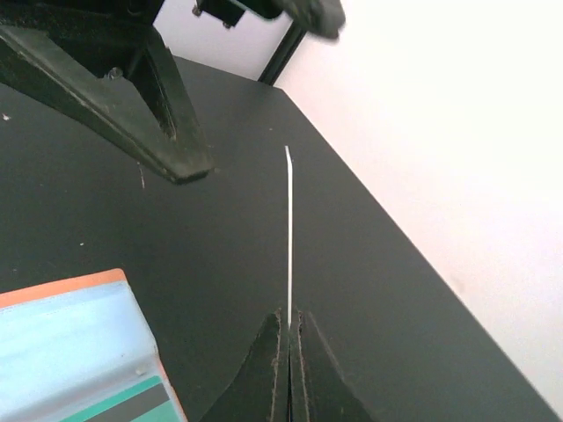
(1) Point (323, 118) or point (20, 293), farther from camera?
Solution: point (323, 118)
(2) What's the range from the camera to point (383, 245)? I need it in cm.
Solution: 58.7 cm
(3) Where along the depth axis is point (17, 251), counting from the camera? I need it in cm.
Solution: 24.6 cm
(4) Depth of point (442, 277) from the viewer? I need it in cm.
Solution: 63.4 cm
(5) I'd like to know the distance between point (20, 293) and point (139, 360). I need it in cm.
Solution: 9.1 cm
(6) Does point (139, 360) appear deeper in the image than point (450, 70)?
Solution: no
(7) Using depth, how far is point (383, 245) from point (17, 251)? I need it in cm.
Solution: 50.3 cm
